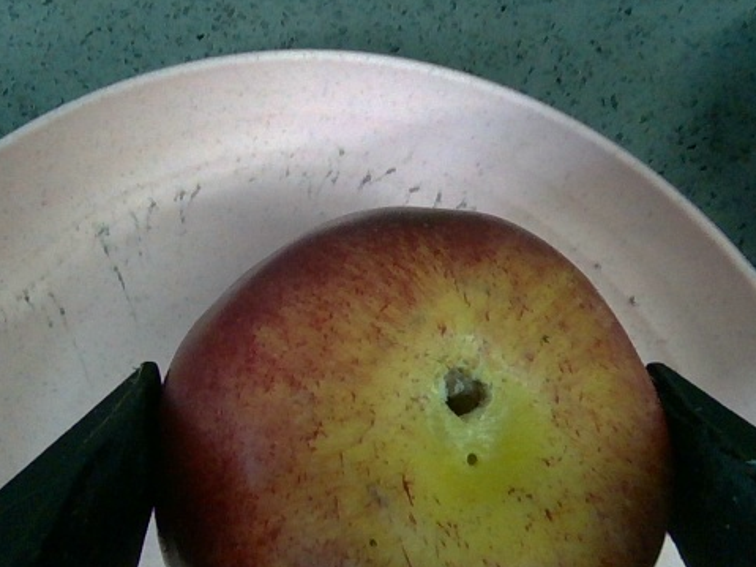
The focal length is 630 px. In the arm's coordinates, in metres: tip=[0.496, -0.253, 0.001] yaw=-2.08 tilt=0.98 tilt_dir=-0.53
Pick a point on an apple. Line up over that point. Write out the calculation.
Apple: at (412, 427)
Going straight down, the gripper lands at: (392, 388)
Error right in the picture ≈ -0.002 m
Error up in the picture ≈ -0.011 m
Picture right, in the arm's axes = (cos(yaw), sin(yaw)) = (cos(-2.08), sin(-2.08)) = (-0.487, -0.873)
Picture up, in the arm's axes = (-sin(yaw), cos(yaw)) = (0.873, -0.487)
Move = error right × picture right + error up × picture up = -0.002 × (-0.487, -0.873) + (-0.011) × (0.873, -0.487) = (-0.009, 0.007) m
New position = tip + move = (0.496, -0.253) + (-0.009, 0.007) = (0.487, -0.246) m
Distance to move = √((-0.009)² + 0.007²) = 0.011 m
Lined up before the move (within 0.02 m)? 0.011 < 0.02, so yes
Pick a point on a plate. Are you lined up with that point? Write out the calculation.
Plate: at (59, 262)
Going straight down, the gripper lands at: (392, 388)
Error right in the picture ≈ -0.073 m
Error up in the picture ≈ 0.037 m
Picture right, in the arm's axes = (cos(yaw), sin(yaw)) = (cos(-2.08), sin(-2.08)) = (-0.487, -0.873)
Picture up, in the arm's axes = (-sin(yaw), cos(yaw)) = (0.873, -0.487)
Move = error right × picture right + error up × picture up = -0.073 × (-0.487, -0.873) + 0.037 × (0.873, -0.487) = (0.068, 0.046) m
New position = tip + move = (0.496, -0.253) + (0.068, 0.046) = (0.564, -0.207) m
Distance to move = √(0.068² + 0.046²) = 0.082 m
Lined up (within 0.02 m)? 0.082 ≥ 0.02, so no
